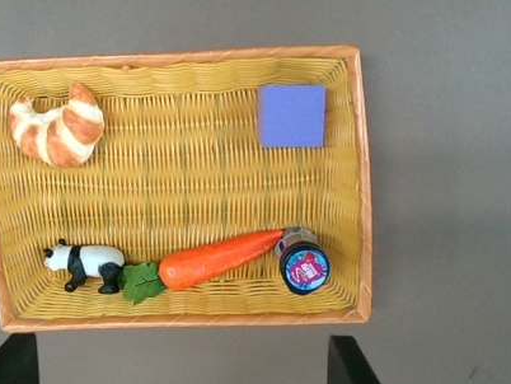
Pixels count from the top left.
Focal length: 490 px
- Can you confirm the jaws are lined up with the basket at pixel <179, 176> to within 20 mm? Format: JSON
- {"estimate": false}
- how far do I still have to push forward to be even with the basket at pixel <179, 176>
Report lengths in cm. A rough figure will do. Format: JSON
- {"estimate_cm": 40}
